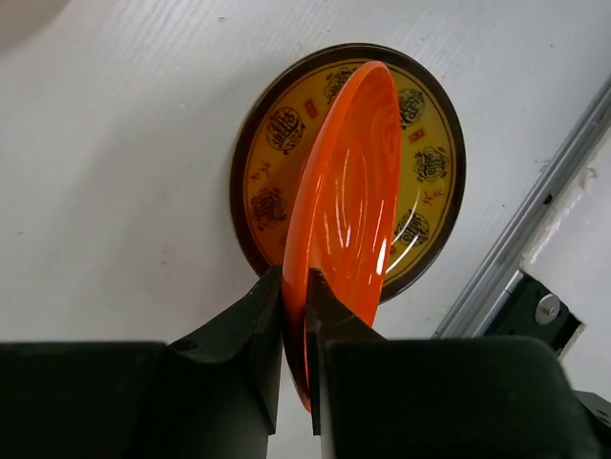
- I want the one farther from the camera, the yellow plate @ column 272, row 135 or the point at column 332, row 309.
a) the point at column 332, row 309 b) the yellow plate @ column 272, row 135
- b
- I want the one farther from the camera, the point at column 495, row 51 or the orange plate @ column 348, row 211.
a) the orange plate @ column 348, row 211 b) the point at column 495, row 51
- b
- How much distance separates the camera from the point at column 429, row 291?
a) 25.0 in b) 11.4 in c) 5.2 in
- b
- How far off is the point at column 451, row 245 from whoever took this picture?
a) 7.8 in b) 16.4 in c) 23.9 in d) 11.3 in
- d
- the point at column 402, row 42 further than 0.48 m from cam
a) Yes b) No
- b
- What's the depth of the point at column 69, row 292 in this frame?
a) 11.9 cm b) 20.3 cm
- b
